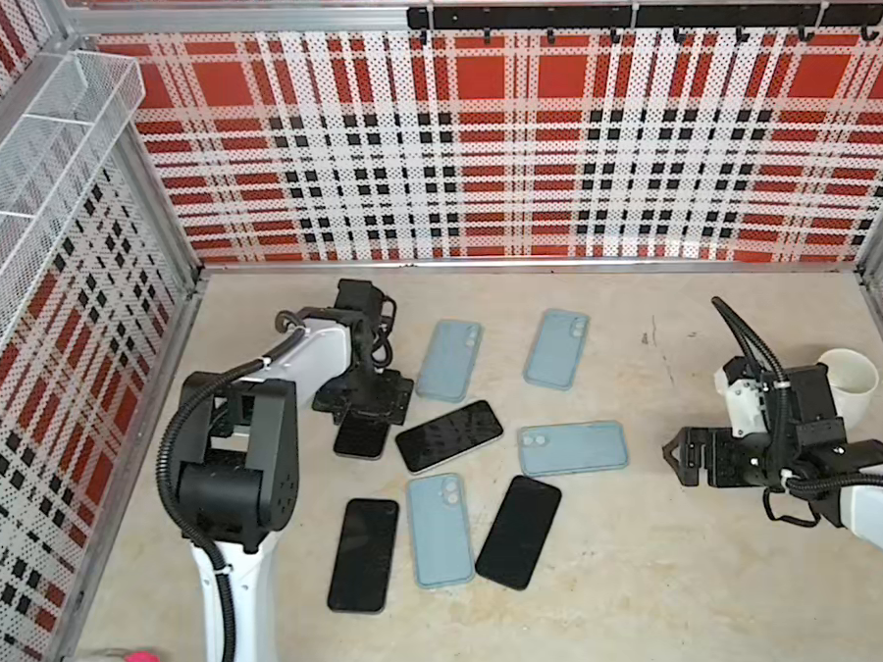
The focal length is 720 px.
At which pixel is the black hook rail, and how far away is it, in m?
(808, 18), 0.896 m
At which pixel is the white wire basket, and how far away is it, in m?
(91, 123), 0.807 m
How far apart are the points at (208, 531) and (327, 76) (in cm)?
65.6
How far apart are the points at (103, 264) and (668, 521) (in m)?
0.867
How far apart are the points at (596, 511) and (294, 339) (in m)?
0.479
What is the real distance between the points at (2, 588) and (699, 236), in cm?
111.4
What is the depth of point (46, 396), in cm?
89.7
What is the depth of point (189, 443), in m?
0.588
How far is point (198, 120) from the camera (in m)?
1.052
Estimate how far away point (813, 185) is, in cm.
116.1
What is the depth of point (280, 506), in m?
0.594
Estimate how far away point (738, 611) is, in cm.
86.5
